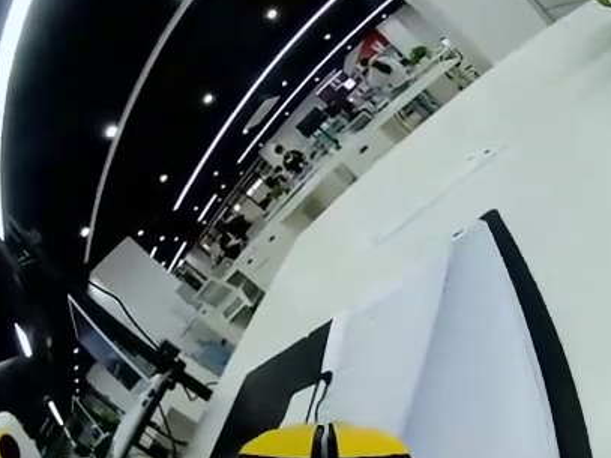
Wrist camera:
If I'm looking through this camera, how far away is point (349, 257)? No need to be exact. I'd estimate 55 cm.
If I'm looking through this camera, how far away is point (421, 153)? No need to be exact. I'd estimate 68 cm.
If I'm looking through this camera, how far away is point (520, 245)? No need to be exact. I'd estimate 22 cm.
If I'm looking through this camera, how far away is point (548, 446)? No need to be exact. I'd estimate 8 cm.
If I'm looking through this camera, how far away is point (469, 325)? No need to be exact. I'd estimate 19 cm.
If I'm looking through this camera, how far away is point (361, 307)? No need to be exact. I'd estimate 35 cm.
